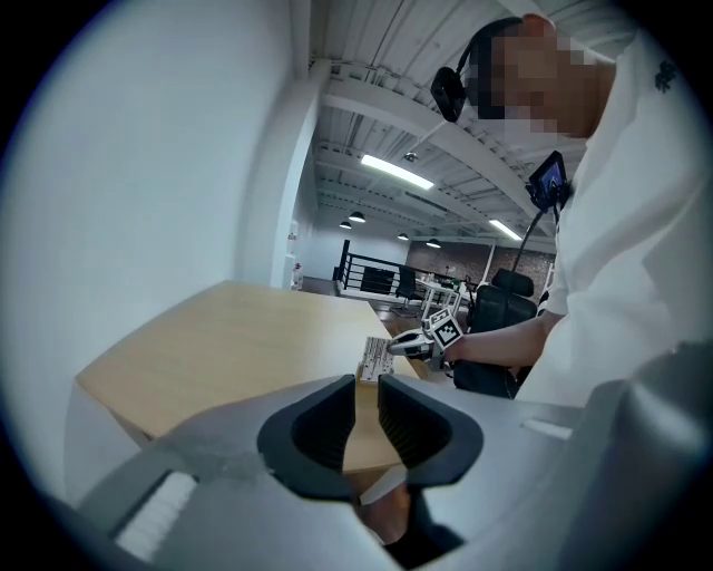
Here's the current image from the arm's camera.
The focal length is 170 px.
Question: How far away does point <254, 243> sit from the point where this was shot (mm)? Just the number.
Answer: 1222

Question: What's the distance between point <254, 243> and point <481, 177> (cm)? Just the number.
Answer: 366.7

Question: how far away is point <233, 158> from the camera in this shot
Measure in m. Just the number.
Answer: 0.697

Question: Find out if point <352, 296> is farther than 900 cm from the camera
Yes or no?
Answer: No

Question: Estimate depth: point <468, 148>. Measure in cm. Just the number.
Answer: 157.4

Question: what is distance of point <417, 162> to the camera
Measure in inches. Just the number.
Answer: 103.3

